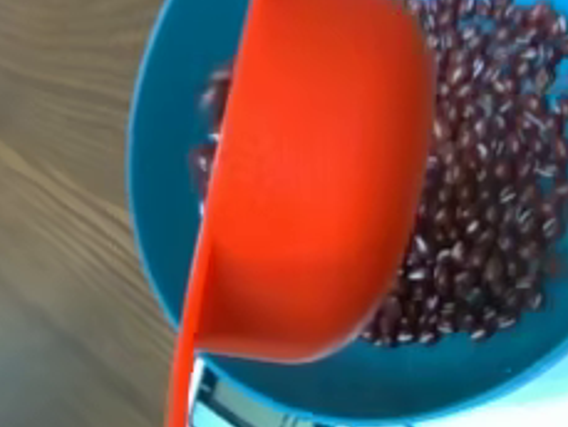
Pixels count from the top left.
The Euclidean distance from the surface at 45,55 to the surface at 437,26 measures 27.4cm.
Between the surface at 437,26 and the surface at 353,137, the one lying at greater depth is the surface at 437,26.
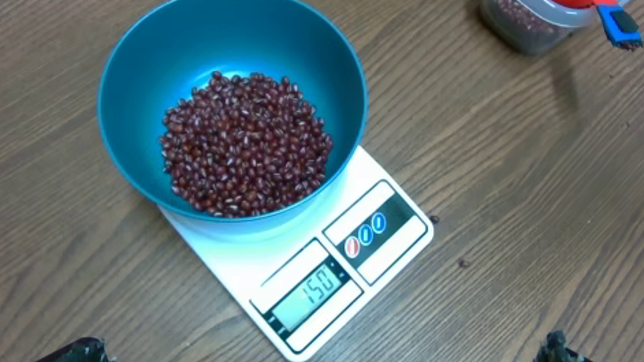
The Euclidean distance from the surface at 434,41 to the surface at 99,178 measures 32.7cm.
Between the surface at 625,138 and the surface at 477,301, the one lying at greater depth is the surface at 625,138.
